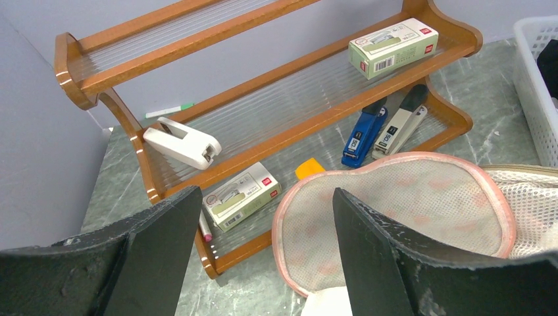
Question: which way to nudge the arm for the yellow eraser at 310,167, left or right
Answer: right

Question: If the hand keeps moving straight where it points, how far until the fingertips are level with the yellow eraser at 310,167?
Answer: The yellow eraser at 310,167 is 0.206 meters ahead.

